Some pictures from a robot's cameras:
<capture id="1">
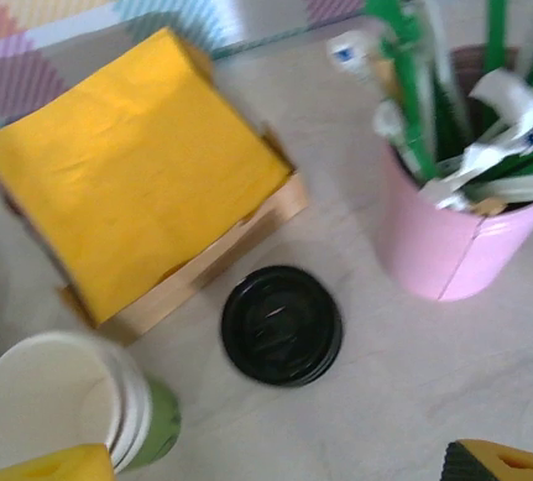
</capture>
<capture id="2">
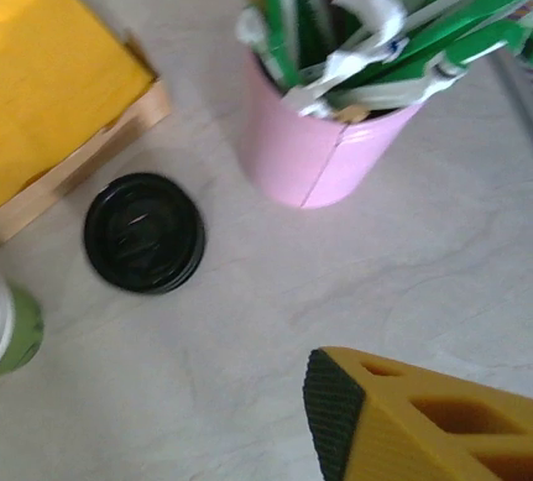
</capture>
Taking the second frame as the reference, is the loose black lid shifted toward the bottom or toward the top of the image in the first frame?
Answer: Toward the bottom.
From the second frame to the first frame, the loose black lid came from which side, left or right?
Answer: Left.
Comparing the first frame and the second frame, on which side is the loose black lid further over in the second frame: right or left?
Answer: Left.
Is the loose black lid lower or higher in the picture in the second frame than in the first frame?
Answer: Higher.
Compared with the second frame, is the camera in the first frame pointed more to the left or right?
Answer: Left.
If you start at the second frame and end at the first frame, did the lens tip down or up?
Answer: Up.
